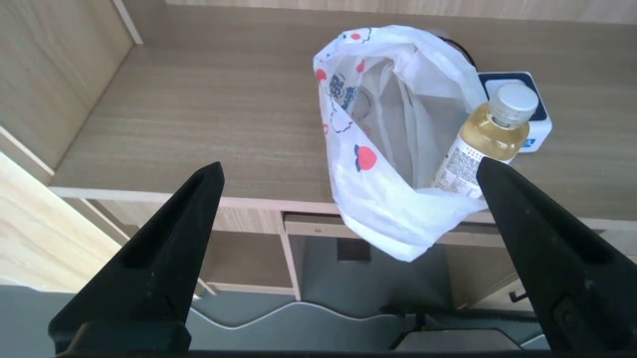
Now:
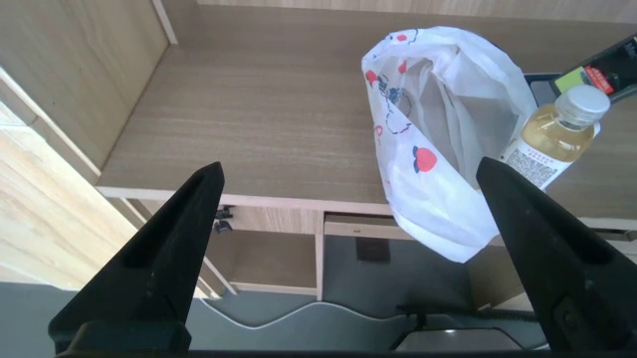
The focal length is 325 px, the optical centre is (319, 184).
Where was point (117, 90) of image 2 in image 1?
[73, 91]
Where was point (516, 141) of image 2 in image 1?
[456, 140]
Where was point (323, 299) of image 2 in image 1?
[302, 299]
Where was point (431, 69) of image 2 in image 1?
[392, 68]
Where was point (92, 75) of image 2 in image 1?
[42, 75]
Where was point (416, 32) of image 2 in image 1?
[369, 31]
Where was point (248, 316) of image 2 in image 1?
[227, 317]
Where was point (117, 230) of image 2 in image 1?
[80, 230]
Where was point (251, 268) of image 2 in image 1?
[228, 268]
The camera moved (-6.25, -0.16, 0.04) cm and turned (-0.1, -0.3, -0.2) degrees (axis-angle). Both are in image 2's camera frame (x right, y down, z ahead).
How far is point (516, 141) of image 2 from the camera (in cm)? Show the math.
In image 1: (456, 140)
Lens distortion: small
Without the rotation = (456, 140) rotated by (0.1, 0.3, 0.2) degrees = (458, 140)
Parallax in x = 458 - 516 = -58 px
Pixels from centre = 458 - 319 = 139 px
Depth = (focal length * move right - pixels from centre * move ahead) / parallax = (325 * (-6.25) - 139 * 0.04) / (-58) = (-2031.25 - 5.56) / (-58) = -2036.81 / (-58) = 35.1 cm
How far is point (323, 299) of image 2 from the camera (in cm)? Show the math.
In image 1: (302, 299)
Lens distortion: small
Without the rotation = (302, 299) rotated by (0.1, 0.3, 0.2) degrees = (303, 298)
Parallax in x = 303 - 323 = -20 px
Pixels from centre = 303 - 319 = -16 px
Depth = (focal length * move right - pixels from centre * move ahead) / parallax = (325 * (-6.25) - (-16) * 0.04) / (-20) = (-2031.25 - (-0.64)) / (-20) = -2030.61 / (-20) = 101.5 cm
